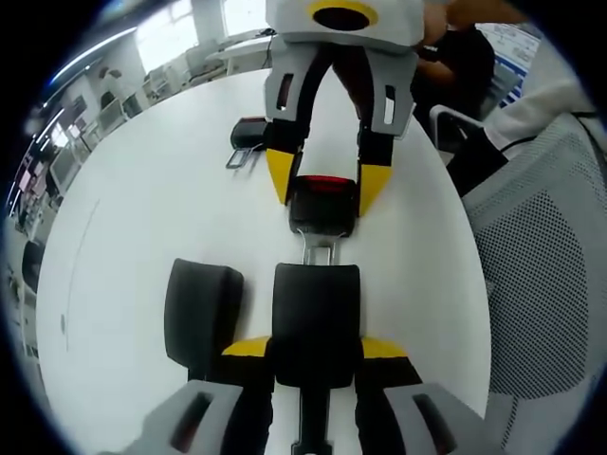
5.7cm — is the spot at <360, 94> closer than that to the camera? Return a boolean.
false
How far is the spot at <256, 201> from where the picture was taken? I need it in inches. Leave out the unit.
6.7
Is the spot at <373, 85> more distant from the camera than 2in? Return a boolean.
true
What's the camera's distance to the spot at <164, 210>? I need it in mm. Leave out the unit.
170
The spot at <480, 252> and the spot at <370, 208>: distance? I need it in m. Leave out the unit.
0.128
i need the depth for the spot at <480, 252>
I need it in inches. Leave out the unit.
5.9
